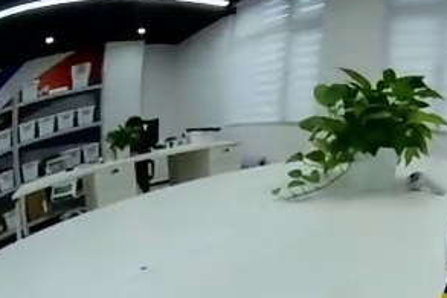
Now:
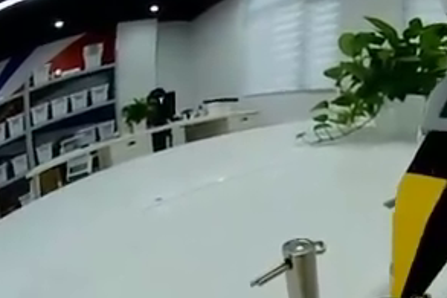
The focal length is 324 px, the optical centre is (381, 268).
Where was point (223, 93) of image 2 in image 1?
[206, 122]
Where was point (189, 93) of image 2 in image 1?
[173, 120]
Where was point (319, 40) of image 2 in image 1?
[300, 72]
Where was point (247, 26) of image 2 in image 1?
[232, 54]
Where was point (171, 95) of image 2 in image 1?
[155, 122]
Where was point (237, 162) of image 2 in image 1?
[217, 221]
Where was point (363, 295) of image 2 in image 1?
out of view
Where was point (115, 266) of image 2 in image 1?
out of view
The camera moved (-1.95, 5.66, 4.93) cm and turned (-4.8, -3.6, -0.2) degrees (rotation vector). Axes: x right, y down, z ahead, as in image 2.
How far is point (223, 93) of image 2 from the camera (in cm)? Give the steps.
Same point in image 1: (206, 122)
Lens distortion: too large to triangulate
Estimated depth ≈ 357.6 cm
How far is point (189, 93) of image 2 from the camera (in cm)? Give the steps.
Same point in image 1: (173, 120)
Lens distortion: too large to triangulate
Estimated depth ≈ 402.9 cm
